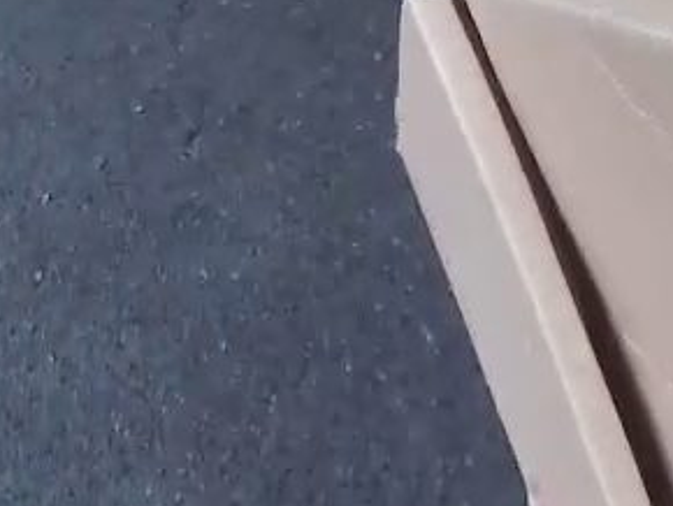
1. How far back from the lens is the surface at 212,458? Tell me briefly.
The surface at 212,458 lies at roughly 257 millimetres from the camera.
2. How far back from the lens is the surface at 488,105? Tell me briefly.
The surface at 488,105 lies at roughly 177 millimetres from the camera.
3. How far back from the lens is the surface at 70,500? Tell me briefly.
The surface at 70,500 lies at roughly 256 millimetres from the camera.
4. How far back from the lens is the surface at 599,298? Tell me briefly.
The surface at 599,298 lies at roughly 171 millimetres from the camera.
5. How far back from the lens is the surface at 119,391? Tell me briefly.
The surface at 119,391 lies at roughly 260 millimetres from the camera.
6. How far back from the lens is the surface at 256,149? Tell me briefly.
The surface at 256,149 lies at roughly 269 millimetres from the camera.
